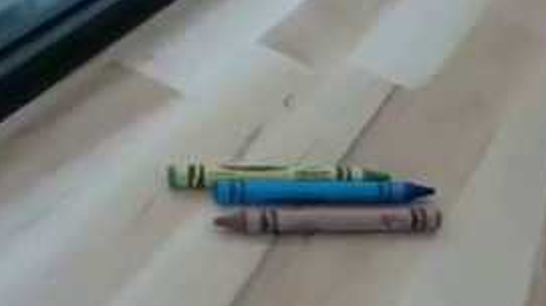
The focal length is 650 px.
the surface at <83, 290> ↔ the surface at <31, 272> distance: 2.1 cm
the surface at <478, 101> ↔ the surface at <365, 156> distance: 7.5 cm
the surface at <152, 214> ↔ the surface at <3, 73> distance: 9.0 cm
